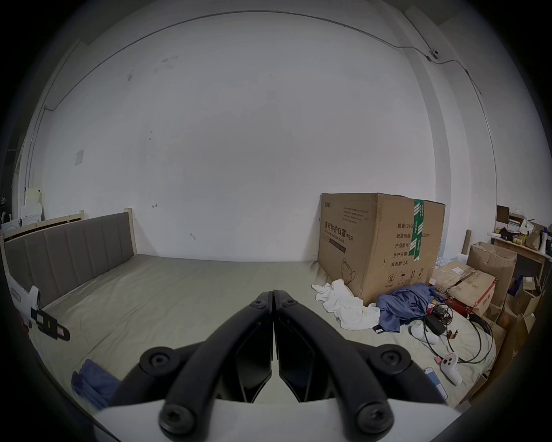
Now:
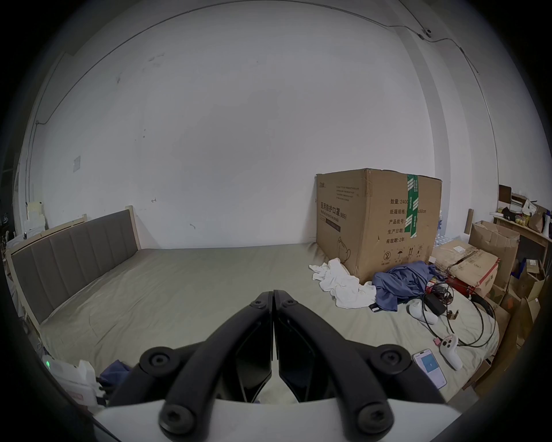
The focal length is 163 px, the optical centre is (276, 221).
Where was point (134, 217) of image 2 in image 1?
[133, 221]
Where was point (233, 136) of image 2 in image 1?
[242, 148]
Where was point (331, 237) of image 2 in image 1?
[334, 258]
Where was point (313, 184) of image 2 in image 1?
[318, 202]
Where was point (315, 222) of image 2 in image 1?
[318, 241]
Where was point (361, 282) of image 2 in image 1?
[365, 304]
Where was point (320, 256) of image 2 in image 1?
[322, 276]
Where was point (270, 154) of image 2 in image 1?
[278, 170]
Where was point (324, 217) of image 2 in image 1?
[328, 237]
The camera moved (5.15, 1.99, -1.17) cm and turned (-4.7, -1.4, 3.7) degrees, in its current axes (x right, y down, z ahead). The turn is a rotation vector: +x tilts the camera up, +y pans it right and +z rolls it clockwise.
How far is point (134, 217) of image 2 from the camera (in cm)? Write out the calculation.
In image 1: (133, 221)
Lens distortion: too large to triangulate
Depth by eye ~ 106.9 cm
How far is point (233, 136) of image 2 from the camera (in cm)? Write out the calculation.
In image 1: (242, 148)
Lens distortion: too large to triangulate
Depth by eye ~ 100.8 cm
